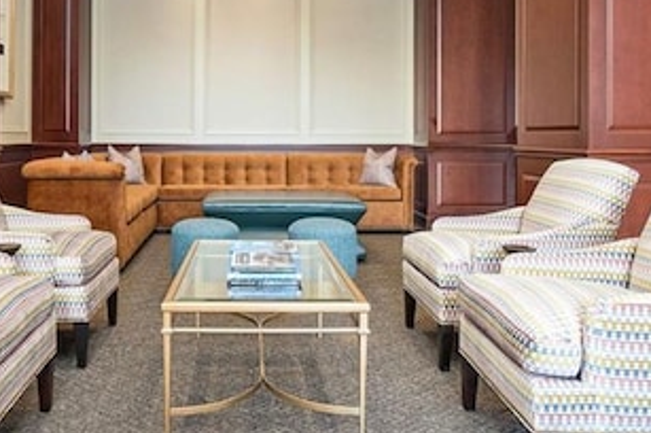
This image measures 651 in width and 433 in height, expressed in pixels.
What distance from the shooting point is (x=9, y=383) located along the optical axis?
190 centimetres

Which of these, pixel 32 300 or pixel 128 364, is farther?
pixel 128 364

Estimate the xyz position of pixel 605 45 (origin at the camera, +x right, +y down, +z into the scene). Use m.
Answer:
(1.37, -0.86, 3.38)

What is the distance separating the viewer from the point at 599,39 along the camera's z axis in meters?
3.37

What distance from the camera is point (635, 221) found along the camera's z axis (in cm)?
350

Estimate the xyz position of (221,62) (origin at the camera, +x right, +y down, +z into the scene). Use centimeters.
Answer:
(-112, -165, 694)

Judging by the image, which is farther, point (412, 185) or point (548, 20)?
point (412, 185)

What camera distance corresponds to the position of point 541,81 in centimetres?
390

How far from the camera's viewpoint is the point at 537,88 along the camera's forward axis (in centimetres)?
395

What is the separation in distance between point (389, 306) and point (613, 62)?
1.77 metres

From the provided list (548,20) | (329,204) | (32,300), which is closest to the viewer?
(32,300)

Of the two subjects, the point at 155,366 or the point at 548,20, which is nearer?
the point at 155,366

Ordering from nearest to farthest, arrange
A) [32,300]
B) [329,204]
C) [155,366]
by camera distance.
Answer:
1. [32,300]
2. [155,366]
3. [329,204]

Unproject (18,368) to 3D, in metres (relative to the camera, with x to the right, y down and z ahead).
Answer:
(-0.93, 0.45, 1.98)

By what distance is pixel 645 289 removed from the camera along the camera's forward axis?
233 centimetres

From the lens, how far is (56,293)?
2.81 meters

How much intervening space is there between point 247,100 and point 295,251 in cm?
440

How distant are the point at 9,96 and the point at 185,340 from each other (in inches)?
135

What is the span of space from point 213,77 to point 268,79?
0.59 meters

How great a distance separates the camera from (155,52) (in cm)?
684

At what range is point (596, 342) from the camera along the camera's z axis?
74.5 inches

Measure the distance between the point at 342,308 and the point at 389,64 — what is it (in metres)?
5.39

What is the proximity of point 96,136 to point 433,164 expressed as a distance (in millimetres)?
3498
